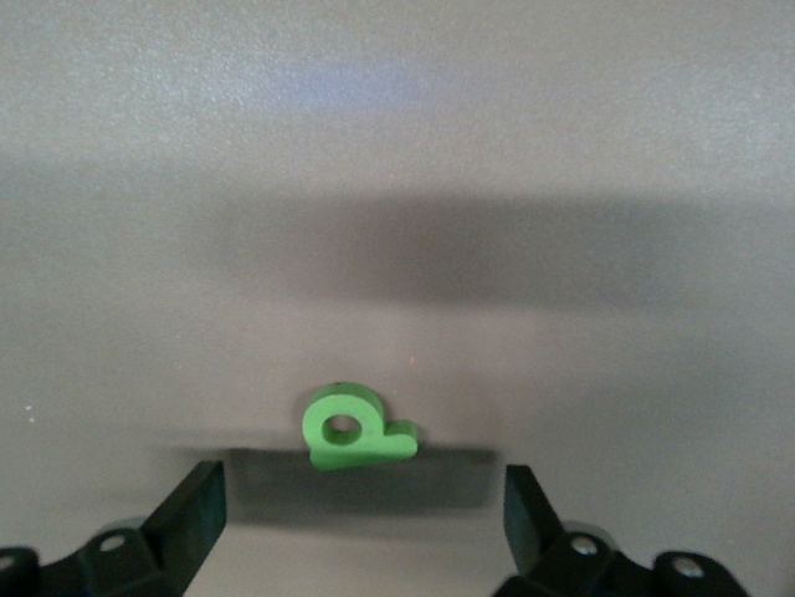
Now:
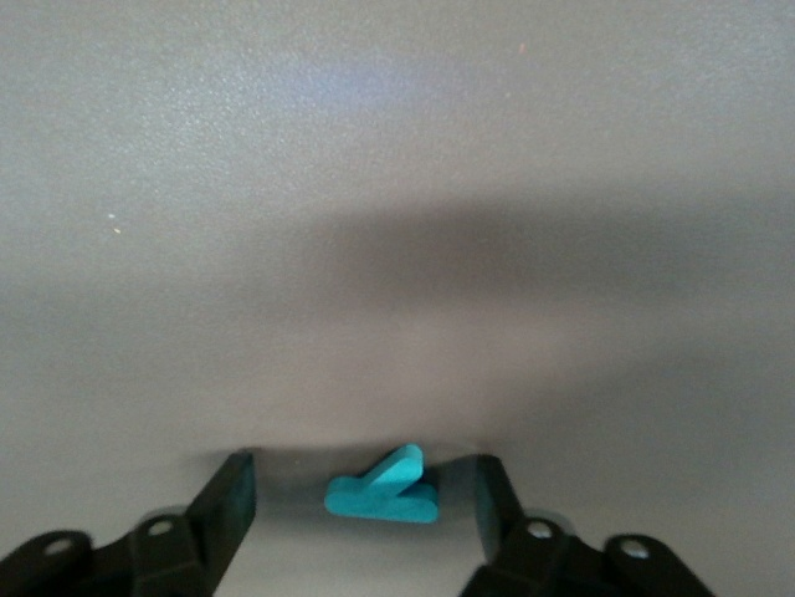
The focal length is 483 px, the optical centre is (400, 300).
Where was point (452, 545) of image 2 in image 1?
out of view
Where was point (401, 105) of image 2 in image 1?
[306, 378]
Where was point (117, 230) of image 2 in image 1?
[31, 419]
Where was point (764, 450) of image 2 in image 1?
out of view
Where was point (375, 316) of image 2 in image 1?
[255, 529]
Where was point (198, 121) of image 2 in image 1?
[122, 350]
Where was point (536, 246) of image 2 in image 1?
[400, 505]
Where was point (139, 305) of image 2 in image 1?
[42, 480]
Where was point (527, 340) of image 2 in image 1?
[381, 569]
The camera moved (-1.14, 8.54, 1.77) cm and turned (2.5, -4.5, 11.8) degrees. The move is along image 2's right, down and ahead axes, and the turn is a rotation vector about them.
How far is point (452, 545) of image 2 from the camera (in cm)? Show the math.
Match in image 1: out of view, so can't triangulate
Depth ≈ 15.7 cm
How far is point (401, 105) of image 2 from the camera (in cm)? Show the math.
Match in image 1: (306, 378)
Lens distortion: small
Without the rotation = (306, 378) rotated by (-2.5, 4.5, -11.8) degrees = (364, 412)
Disparity in y = 412 - 105 = 307 px
Pixels from centre = 412 - 300 = 112 px
Depth = (focal length · move down - pixels from centre · move ahead) / disparity = (483 · 8.54 - 112 · 1.77) / 307 = (4124.82 - 198.24) / 307 = 3926.58 / 307 = 12.8 cm
